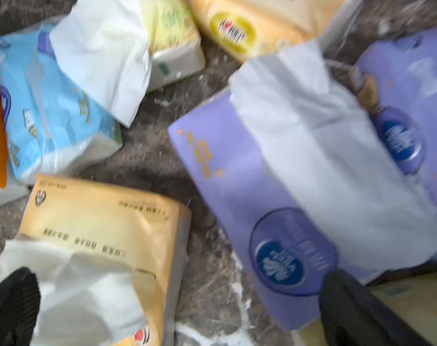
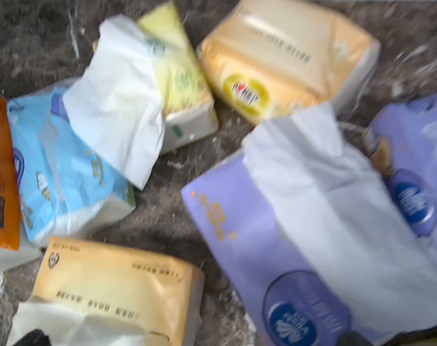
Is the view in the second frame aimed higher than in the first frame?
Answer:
yes
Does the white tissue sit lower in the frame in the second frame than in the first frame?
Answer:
yes
